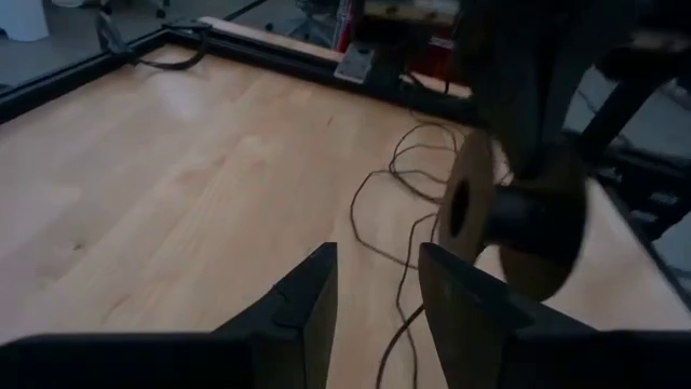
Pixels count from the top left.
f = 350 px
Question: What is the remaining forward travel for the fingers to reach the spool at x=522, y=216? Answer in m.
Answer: 0.031m

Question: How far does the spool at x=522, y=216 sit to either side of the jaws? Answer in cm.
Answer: right 5.9cm

